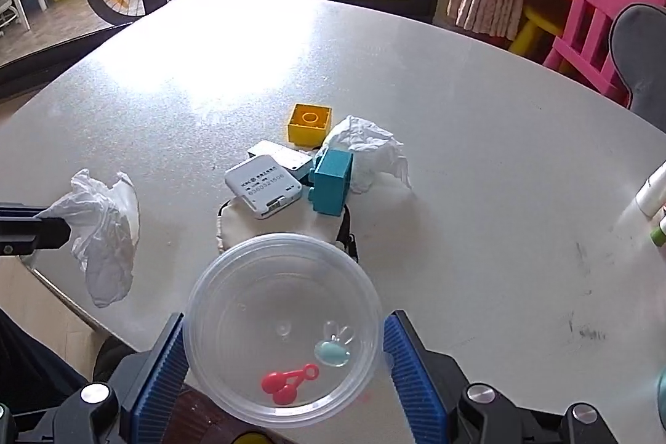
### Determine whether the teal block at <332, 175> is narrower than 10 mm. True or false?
False.

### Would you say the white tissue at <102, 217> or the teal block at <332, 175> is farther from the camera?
The teal block.

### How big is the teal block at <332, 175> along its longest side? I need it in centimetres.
~4.3 cm.

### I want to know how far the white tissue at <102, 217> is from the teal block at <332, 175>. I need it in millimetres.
~135 mm.

